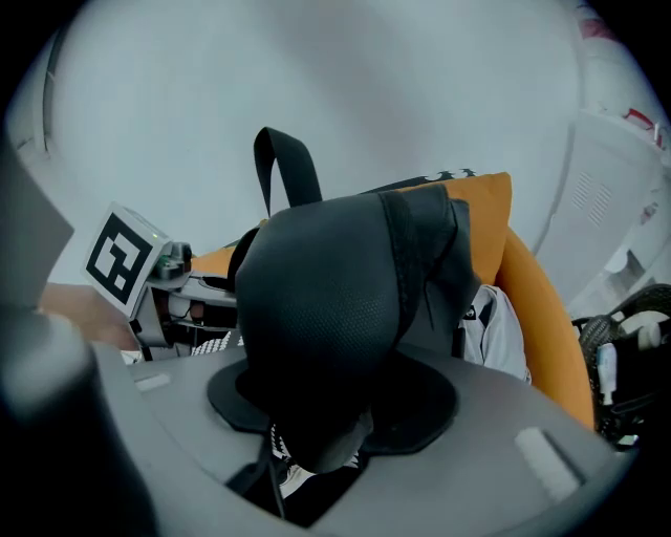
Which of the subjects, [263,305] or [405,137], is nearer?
[263,305]

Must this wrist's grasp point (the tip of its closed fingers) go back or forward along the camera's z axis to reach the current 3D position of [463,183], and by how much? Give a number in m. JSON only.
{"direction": "forward", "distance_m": 0.139}

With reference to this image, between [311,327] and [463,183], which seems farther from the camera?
[463,183]

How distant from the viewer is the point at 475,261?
25.5cm

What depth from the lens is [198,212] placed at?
501mm

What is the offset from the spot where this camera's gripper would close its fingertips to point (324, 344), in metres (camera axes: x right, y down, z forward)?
(0.003, -0.023, -0.050)

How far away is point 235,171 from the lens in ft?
1.28

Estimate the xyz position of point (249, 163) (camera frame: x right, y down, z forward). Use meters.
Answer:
(-0.247, -0.293, 0.374)

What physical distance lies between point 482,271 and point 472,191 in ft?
0.53

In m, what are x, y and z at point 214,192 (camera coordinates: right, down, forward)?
(-0.420, -0.254, 0.442)

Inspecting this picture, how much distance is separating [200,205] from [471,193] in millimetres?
822

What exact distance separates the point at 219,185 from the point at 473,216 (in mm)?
692

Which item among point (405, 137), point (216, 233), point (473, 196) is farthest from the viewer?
point (216, 233)

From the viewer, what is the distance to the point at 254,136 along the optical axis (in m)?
0.32

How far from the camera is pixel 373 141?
317 mm

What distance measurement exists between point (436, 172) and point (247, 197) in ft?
1.85

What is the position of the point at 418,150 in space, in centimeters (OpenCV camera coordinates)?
(20.7, -28.5, 31.5)

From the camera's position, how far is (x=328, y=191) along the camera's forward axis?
42.9cm

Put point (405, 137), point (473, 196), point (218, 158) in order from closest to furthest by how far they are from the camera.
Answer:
point (473, 196) < point (405, 137) < point (218, 158)

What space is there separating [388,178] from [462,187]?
19.3 centimetres

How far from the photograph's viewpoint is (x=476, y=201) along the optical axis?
9.14 inches

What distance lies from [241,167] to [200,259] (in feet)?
1.32

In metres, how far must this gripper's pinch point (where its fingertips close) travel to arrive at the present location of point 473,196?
0.35

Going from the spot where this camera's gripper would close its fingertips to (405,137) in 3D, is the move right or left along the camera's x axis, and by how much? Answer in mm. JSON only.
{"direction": "right", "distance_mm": 173}

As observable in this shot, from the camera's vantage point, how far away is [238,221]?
0.53 m

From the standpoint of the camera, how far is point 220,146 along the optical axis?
13.01 inches

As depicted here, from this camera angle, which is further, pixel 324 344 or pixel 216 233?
pixel 216 233
